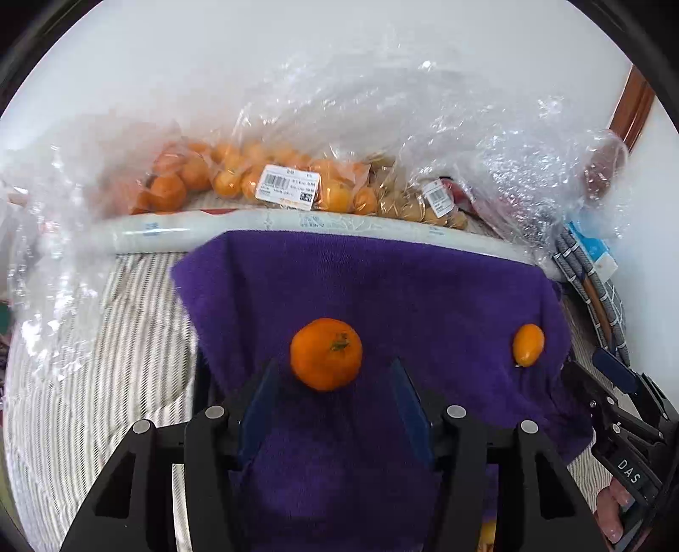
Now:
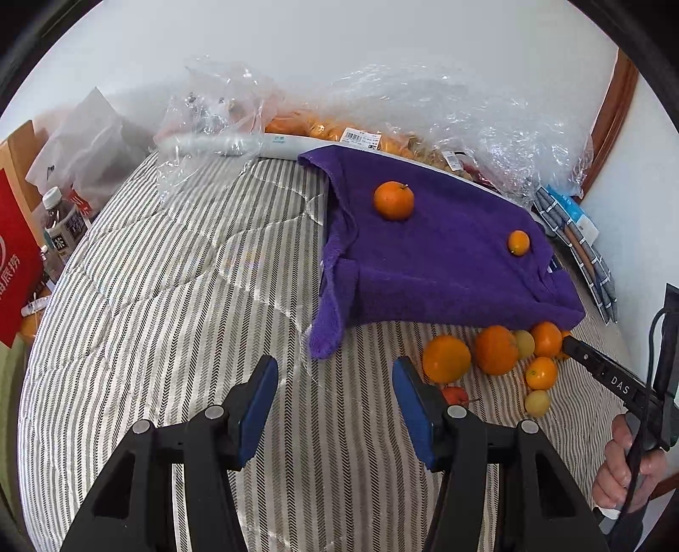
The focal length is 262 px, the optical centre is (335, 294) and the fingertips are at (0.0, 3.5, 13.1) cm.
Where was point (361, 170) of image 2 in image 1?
[274, 282]
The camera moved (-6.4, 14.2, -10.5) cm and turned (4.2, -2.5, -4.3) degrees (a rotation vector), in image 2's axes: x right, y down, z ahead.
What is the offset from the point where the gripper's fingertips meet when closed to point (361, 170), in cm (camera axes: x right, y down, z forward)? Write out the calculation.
Match in image 1: (274, 282)
Lens distortion: too large to triangulate
Estimated depth ≈ 28.6 cm
Right of the camera ≈ 3.2 cm
Down from the camera ≈ -14.8 cm
From the fingertips = (right, down, depth) - fingertips = (3.2, -14.8, 28.6) - (0.0, 3.5, 13.1) = (3.2, -18.3, 15.5) cm
Between the fingers? no
